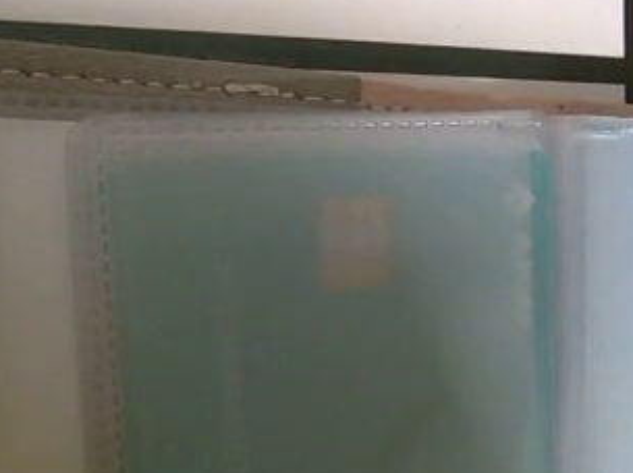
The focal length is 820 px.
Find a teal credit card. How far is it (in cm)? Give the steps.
Position in the image: (328, 303)
Edge pixels: (122, 462), (551, 455)
Size in the image = √((551 − 122)² + (462 − 455)²) = 429 px
True size ≈ 5.3 cm
Depth = focal length × true size / size in the image = 820 × 5.3 / 429 = 10.1 cm
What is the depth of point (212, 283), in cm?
8.8
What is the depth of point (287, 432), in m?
0.09
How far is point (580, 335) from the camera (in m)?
0.11
